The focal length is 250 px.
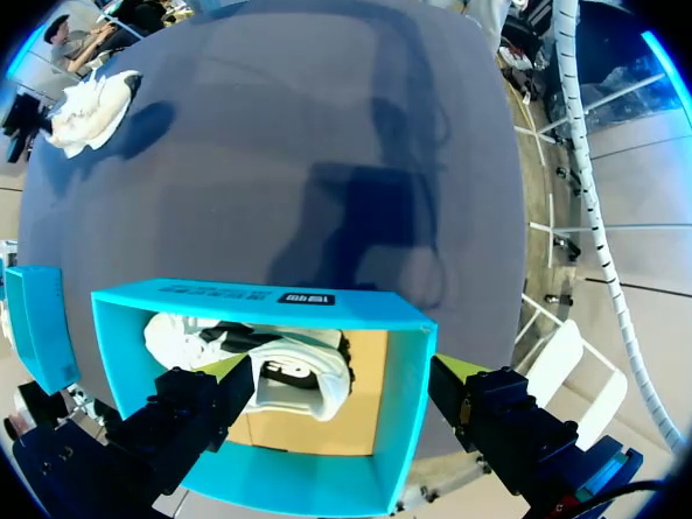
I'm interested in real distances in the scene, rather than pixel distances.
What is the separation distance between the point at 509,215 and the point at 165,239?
1.793ft

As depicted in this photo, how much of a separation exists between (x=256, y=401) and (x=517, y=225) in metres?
0.450

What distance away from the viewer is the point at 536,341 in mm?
1187

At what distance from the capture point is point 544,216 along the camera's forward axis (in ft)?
3.780

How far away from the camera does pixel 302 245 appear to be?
31.8 centimetres

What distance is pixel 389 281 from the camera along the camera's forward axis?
0.325m

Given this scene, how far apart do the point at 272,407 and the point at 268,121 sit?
374 mm

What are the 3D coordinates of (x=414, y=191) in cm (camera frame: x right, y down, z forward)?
(9.5, -9.4, 32.4)

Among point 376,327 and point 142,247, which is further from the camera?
point 142,247

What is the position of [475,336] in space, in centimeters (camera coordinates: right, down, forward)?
(20.4, 12.0, 33.7)

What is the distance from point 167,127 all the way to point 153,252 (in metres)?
0.219

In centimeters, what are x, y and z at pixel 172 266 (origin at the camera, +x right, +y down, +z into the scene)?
(-26.4, 0.9, 30.9)

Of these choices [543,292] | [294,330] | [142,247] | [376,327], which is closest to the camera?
[376,327]

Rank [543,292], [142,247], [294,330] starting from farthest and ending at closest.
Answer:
[543,292]
[142,247]
[294,330]

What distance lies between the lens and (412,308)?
233 millimetres

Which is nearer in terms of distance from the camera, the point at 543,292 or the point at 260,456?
the point at 260,456

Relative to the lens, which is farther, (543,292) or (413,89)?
(543,292)

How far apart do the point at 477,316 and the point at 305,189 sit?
1.034 ft

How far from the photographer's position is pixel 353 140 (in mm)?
317

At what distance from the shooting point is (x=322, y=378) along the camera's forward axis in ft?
0.745

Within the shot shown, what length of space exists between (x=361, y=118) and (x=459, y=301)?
0.993ft

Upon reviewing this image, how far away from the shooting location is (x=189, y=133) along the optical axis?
0.303 metres

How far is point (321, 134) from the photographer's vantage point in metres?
0.314
